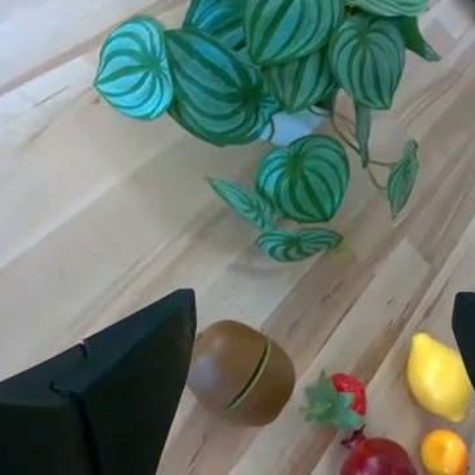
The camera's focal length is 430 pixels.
Question: Looking at a see-through print of this image from the printed side, is the strawberry at [337, 399] to the right or left of the green leafy plant at [256, 79]?
Answer: right

Question: Viewing the camera frame correctly, on which side of the gripper is the lemon at [438, 376], left or right?
Answer: right

Question: If the lemon at [438, 376] were moved to the opposite side of the gripper, would it then be to the right of the gripper from the camera's view?
Answer: no

Question: Listing the green leafy plant at [256, 79] and the strawberry at [337, 399] by position from left to right, someone accidentally reversed the order. Which ended up first, the strawberry at [337, 399] or the green leafy plant at [256, 79]?
Answer: the strawberry

